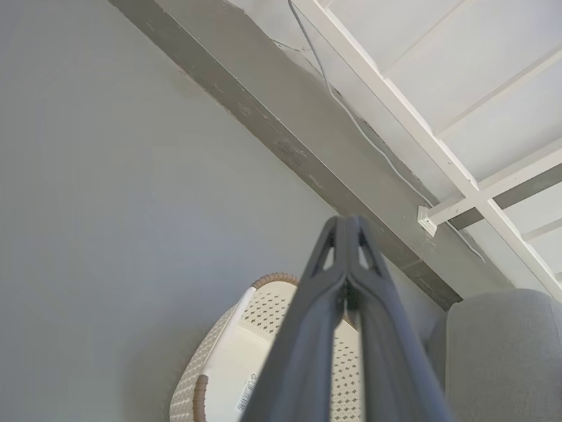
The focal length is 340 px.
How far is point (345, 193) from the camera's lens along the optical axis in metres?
0.785

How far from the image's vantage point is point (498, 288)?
3.453ft

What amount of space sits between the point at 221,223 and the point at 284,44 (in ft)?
1.879

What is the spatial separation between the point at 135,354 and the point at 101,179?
0.833 feet

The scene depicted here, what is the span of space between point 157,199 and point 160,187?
0.079 feet

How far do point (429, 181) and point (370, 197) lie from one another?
1.278 ft

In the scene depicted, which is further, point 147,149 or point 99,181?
point 147,149

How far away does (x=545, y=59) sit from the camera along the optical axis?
579 millimetres

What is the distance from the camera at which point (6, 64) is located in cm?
52.9

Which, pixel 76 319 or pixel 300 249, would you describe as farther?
pixel 300 249

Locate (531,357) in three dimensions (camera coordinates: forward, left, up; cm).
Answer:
(51.1, -42.4, -25.2)

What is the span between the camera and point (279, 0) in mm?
835

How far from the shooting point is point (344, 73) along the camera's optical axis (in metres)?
0.986

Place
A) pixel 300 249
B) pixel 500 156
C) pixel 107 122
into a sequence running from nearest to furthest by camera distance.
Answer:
pixel 107 122 < pixel 300 249 < pixel 500 156

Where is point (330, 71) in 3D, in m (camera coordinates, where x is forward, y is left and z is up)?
(0.991, -0.148, 0.421)

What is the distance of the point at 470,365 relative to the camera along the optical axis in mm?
584

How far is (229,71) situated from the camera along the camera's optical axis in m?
0.709

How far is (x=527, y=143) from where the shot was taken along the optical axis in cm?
90.8

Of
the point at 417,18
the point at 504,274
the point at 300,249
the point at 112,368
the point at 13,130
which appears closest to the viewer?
the point at 112,368

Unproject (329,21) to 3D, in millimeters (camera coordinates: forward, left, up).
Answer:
(692, -100, 400)

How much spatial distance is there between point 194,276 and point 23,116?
0.327m

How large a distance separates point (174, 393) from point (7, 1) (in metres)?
0.656

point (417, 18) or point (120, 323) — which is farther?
point (417, 18)
